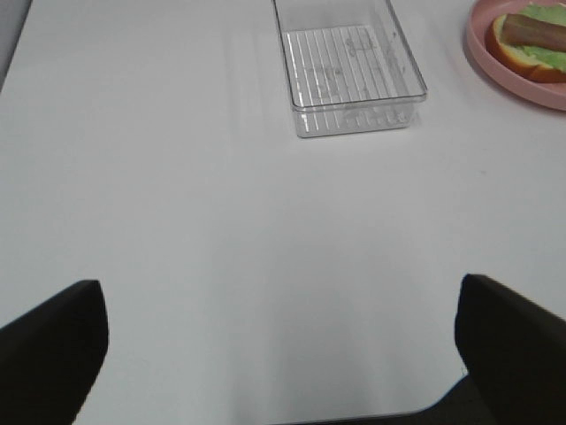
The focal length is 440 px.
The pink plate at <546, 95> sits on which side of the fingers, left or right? Right
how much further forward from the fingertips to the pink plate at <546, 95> Roughly 35 centimeters
